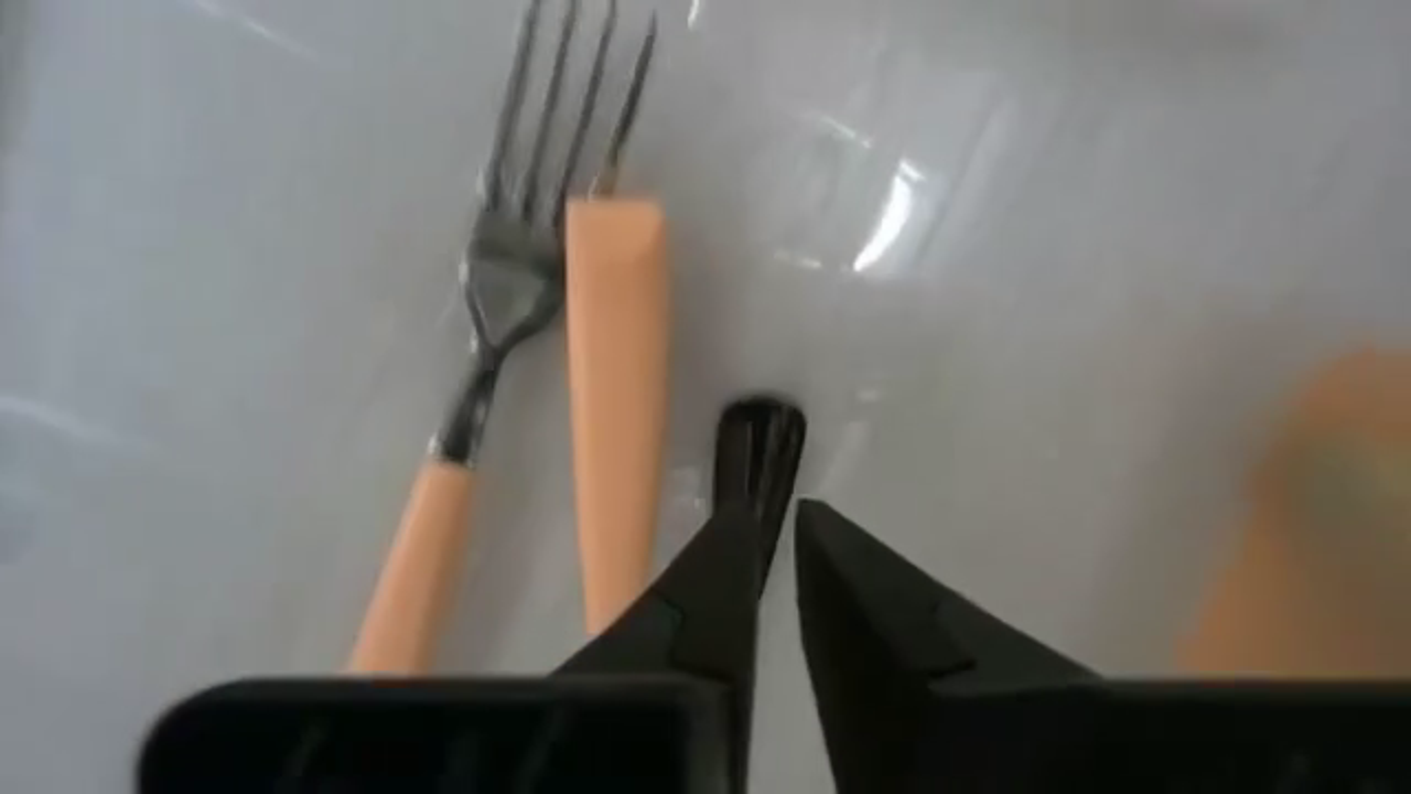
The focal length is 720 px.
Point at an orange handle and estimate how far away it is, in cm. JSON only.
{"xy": [408, 605], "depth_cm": 14.2}
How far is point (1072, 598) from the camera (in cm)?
16.9
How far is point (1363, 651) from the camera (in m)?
0.18
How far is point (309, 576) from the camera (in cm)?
15.7
